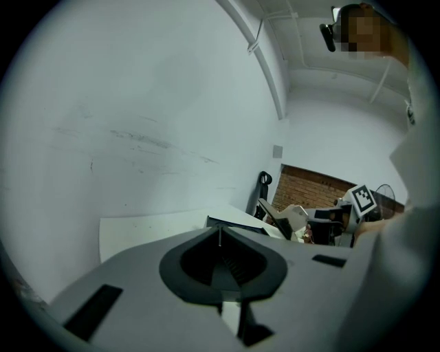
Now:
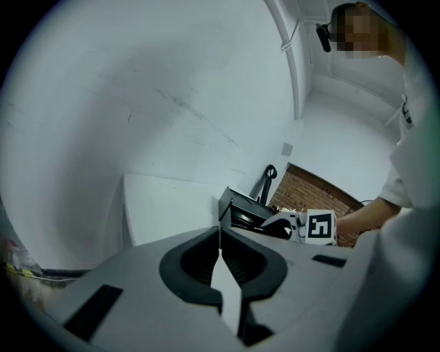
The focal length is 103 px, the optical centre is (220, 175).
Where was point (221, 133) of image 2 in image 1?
[195, 156]
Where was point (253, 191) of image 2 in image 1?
[250, 201]
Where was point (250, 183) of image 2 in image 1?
[245, 195]
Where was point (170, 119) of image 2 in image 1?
[132, 157]
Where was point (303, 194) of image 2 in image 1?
[303, 193]
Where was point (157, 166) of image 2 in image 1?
[131, 205]
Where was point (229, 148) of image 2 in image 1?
[209, 168]
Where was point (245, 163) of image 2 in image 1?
[232, 178]
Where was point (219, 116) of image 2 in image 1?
[188, 139]
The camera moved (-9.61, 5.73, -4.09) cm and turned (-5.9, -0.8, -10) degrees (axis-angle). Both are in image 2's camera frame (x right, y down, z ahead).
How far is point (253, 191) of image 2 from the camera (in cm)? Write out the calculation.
In image 1: (250, 201)
Lens distortion: small
Corrected for the turn = (250, 201) rotated by (5.9, 0.8, 10) degrees = (247, 195)
Parallax in x = 247 - 253 = -6 px, too small to triangulate
Estimated depth ≈ 139.5 cm
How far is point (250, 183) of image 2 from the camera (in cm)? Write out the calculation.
In image 1: (245, 195)
Lens distortion: small
Corrected for the turn = (245, 195) rotated by (5.9, 0.8, 10) degrees = (243, 188)
Parallax in x = 243 - 250 = -7 px, too small to triangulate
Estimated depth ≈ 116.7 cm
